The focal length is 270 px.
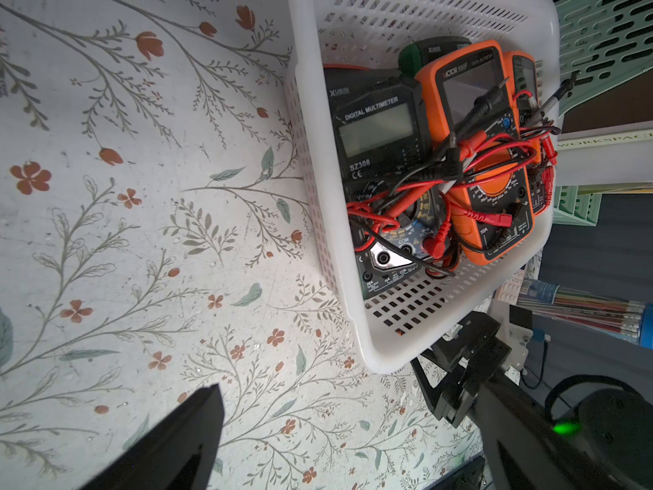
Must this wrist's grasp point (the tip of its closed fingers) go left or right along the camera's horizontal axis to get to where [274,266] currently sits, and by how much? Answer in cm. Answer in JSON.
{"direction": "left", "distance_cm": 5.5}

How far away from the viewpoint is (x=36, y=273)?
0.179m

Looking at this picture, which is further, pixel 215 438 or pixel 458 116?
pixel 458 116

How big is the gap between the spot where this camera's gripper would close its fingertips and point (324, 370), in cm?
22.7

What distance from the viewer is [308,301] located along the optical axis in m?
0.285

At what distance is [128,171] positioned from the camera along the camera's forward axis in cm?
19.5

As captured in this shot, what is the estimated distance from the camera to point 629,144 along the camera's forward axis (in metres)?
0.307

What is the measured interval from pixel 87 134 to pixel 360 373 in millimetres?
326

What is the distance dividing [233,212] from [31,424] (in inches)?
6.94

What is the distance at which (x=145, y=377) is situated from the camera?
8.52 inches

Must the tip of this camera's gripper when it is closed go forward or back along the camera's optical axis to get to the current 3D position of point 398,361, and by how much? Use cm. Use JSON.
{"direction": "forward", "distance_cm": 11.7}

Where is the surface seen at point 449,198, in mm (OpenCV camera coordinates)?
(106, -37, 229)

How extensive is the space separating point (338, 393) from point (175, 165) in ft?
0.898

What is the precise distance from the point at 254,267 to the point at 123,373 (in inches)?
4.47

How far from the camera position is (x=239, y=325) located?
0.249 m

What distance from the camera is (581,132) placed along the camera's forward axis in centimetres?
32.3

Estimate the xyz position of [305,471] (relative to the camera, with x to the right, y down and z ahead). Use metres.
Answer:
(-0.022, 0.236, 0.309)

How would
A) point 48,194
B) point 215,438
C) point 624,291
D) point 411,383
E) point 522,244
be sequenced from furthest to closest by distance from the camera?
1. point 624,291
2. point 411,383
3. point 522,244
4. point 48,194
5. point 215,438

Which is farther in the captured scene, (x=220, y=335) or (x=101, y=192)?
(x=220, y=335)

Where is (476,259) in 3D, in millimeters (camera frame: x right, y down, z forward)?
(145, 14, 254)

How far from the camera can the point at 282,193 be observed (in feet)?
0.837

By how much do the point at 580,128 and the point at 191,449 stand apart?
479 millimetres

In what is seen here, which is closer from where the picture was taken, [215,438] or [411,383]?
[215,438]

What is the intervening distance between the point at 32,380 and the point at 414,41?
353mm

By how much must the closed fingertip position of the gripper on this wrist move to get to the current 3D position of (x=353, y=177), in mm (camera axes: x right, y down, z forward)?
(12, -95, 98)

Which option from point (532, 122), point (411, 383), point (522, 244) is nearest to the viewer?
point (532, 122)

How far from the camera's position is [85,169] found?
0.604 feet
